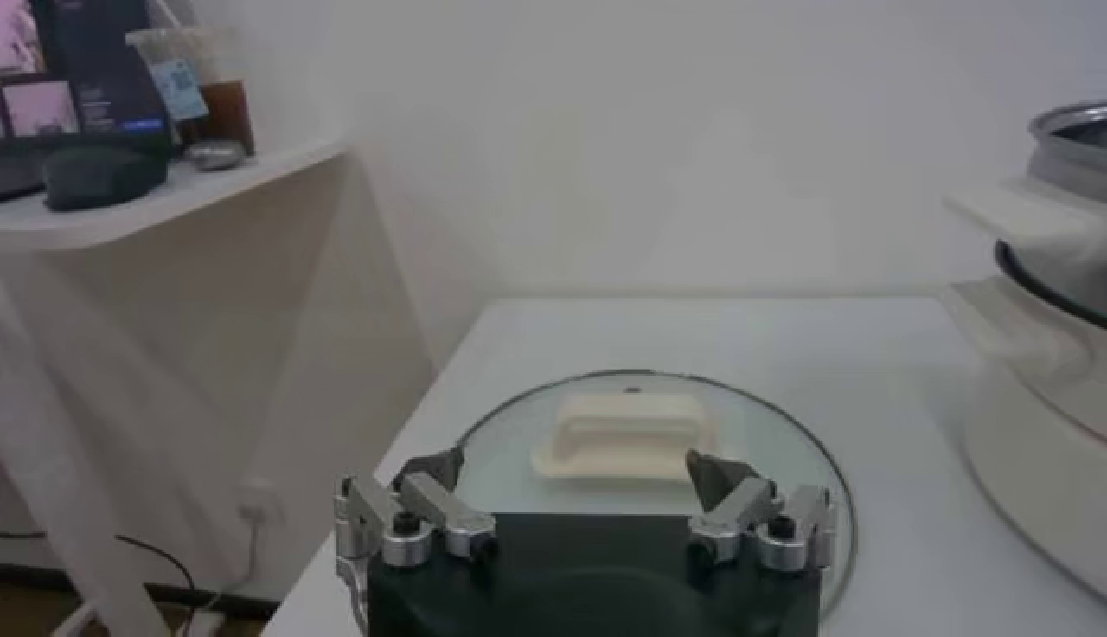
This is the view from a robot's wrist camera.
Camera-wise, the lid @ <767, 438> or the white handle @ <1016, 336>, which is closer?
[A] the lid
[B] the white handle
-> B
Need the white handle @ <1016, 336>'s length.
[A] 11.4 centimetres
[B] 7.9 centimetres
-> B
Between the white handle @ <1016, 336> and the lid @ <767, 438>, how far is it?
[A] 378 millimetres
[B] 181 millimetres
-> B
